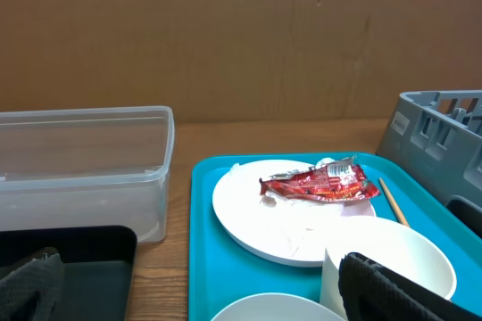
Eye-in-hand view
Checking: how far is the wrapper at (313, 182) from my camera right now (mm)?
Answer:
345 mm
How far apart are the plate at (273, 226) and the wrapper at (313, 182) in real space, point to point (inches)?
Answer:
2.8 in
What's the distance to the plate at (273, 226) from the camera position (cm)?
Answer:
33.5 cm
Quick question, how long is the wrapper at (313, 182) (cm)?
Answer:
13.4 cm
